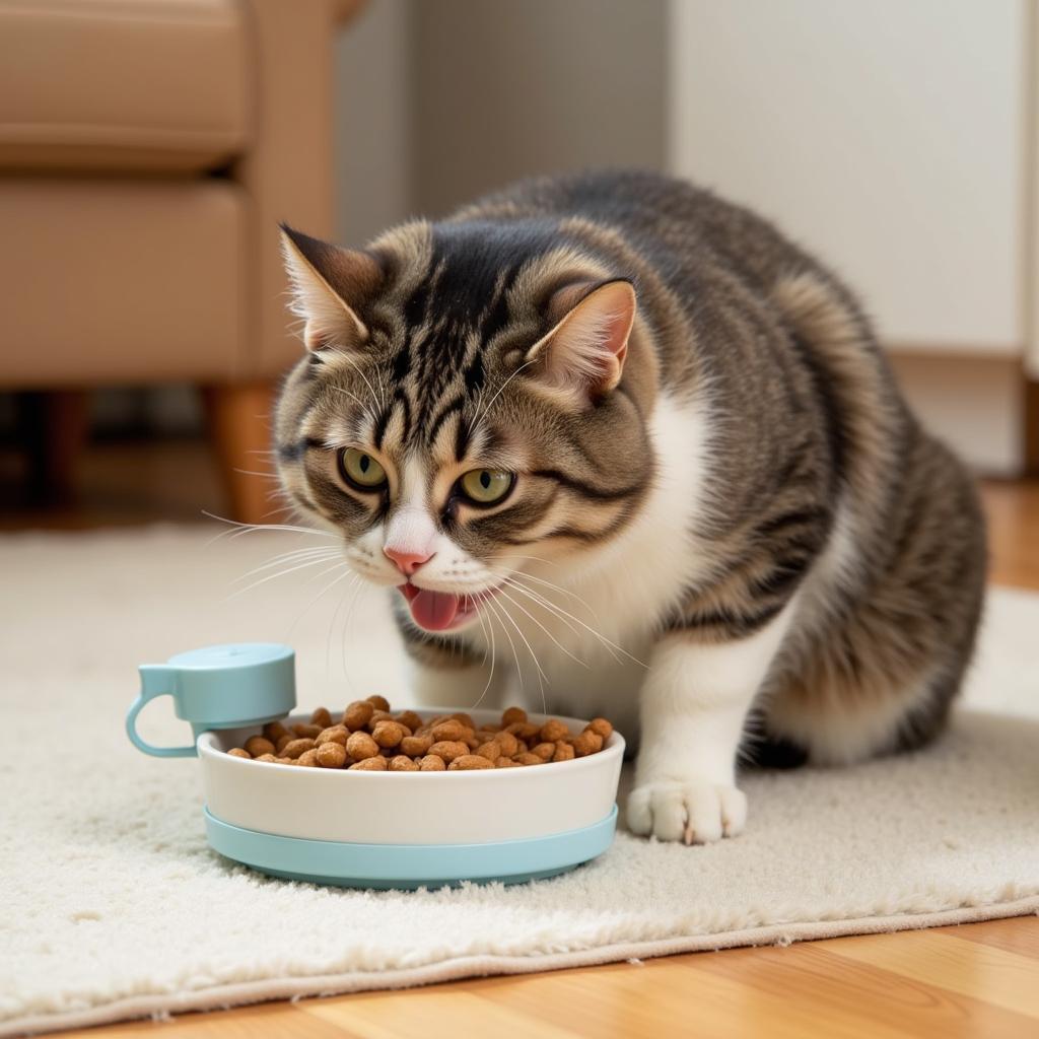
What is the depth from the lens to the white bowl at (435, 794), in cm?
98.0
